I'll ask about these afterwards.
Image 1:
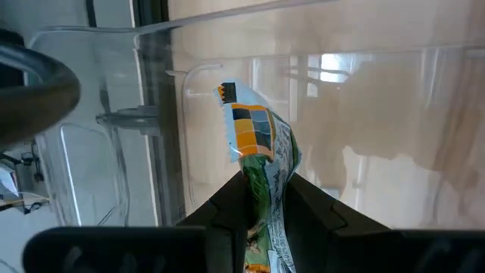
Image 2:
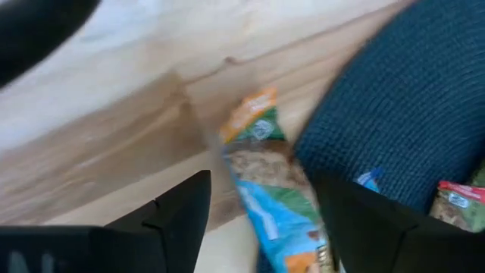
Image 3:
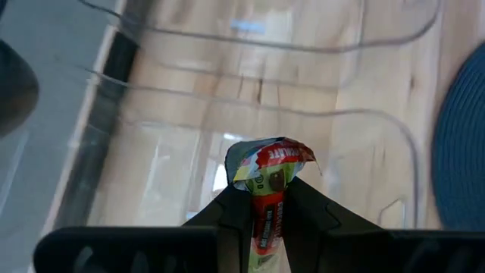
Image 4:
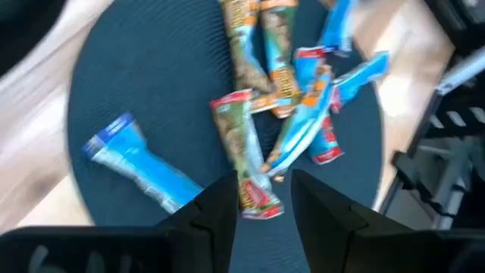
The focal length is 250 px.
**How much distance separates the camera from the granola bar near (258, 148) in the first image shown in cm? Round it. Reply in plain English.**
About 8 cm.

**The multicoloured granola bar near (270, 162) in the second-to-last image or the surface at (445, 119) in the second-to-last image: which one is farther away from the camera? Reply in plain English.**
The surface at (445, 119) in the second-to-last image lies farther out.

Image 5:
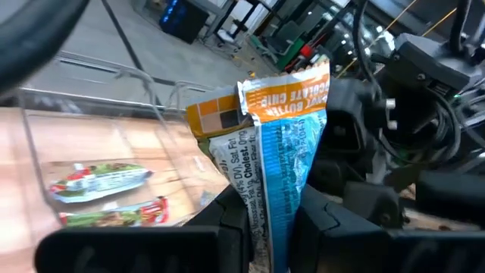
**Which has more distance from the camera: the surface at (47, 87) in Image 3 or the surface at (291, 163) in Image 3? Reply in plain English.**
I think the surface at (47, 87) in Image 3.

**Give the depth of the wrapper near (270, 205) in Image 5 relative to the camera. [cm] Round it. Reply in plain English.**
The wrapper near (270, 205) in Image 5 sits about 7 cm away.

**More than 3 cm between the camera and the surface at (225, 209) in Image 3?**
yep

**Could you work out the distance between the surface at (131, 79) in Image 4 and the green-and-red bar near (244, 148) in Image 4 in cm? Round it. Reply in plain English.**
The distance is about 12 cm.

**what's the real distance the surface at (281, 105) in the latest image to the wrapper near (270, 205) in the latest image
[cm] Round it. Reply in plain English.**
3 cm

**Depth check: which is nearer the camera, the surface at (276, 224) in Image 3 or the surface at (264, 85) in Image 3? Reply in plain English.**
That would be the surface at (276, 224) in Image 3.

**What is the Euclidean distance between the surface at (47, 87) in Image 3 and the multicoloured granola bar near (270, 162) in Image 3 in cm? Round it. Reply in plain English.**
~31 cm

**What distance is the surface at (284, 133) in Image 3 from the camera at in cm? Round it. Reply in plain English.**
Roughly 25 cm.

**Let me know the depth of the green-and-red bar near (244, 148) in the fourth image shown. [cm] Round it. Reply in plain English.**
24 cm or so.

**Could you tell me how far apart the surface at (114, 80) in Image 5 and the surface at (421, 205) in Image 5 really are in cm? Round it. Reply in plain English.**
Roughly 41 cm in a straight line.

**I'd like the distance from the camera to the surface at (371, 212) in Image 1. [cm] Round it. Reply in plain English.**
Estimated at 16 cm.

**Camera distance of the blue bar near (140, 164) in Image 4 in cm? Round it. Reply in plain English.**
It's about 20 cm away.

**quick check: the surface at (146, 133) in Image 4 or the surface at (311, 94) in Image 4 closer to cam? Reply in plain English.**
The surface at (146, 133) in Image 4 is closest.

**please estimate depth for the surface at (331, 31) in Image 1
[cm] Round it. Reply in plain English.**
Roughly 15 cm from the viewpoint.

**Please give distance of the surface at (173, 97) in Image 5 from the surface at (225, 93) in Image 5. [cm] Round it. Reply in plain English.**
I get 43 cm.

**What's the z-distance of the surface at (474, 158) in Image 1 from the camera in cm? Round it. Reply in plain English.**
Close to 13 cm.

